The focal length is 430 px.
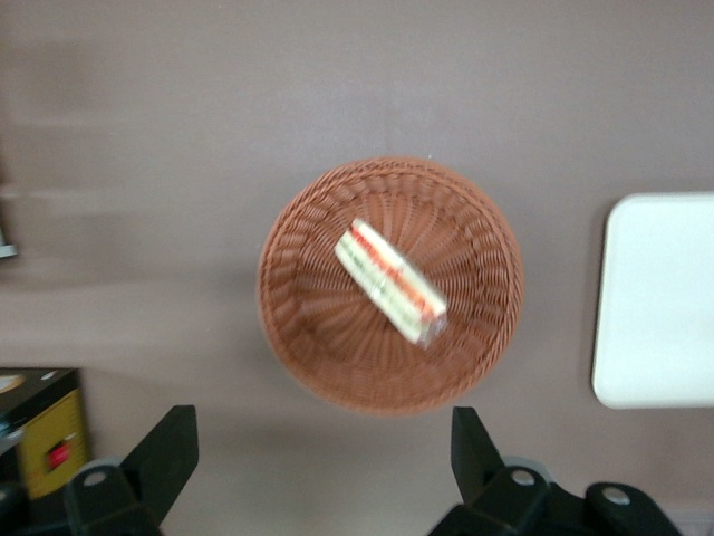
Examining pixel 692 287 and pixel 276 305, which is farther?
pixel 692 287

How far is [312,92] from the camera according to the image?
487mm

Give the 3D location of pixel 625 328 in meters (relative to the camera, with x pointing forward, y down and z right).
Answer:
(0.538, 0.069, 0.332)

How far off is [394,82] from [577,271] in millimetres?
314

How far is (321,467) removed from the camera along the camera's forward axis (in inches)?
22.81

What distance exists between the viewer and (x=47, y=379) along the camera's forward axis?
0.51m

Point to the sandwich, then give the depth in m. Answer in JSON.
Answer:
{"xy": [392, 281], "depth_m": 0.434}

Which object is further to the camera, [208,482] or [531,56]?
[208,482]

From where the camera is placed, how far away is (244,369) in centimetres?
55.2

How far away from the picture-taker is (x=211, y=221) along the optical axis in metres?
0.52

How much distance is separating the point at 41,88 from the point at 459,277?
523mm

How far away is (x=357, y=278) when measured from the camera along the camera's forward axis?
0.46 metres

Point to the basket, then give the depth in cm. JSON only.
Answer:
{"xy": [302, 324], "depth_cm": 52.2}

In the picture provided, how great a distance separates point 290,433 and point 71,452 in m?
0.27

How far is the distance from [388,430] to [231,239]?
0.32 m

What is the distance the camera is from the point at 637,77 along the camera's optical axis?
0.48m

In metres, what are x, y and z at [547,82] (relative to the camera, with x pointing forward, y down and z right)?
(0.484, -0.216, 0.211)

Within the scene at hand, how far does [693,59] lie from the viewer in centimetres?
48.0
